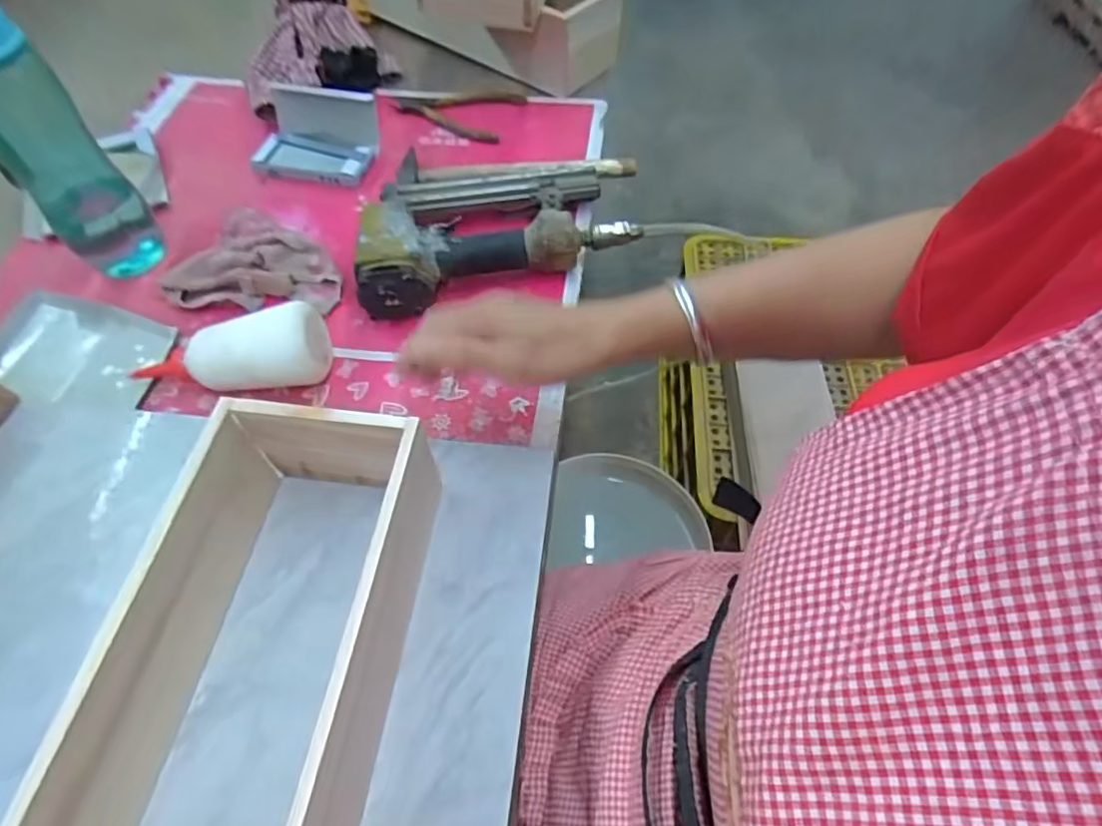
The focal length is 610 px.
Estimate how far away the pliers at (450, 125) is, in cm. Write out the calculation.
Edges: (397, 104), (527, 103)
True size parallel to the image plane ≈ 15.4 cm
Apparent size = √((527 - 397)² + (104 - 103)²) = 130 px
Depth = focal length · true size / apparent size = 610 · 15.4 / 130 = 72.3 cm
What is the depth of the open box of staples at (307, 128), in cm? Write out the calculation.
Edges: (251, 156), (377, 155)
True size parallel to the image plane ≈ 13.6 cm
Apparent size = √((377 - 251)² + (156 - 155)²) = 126 px
Depth = focal length · true size / apparent size = 610 · 13.6 / 126 = 65.8 cm
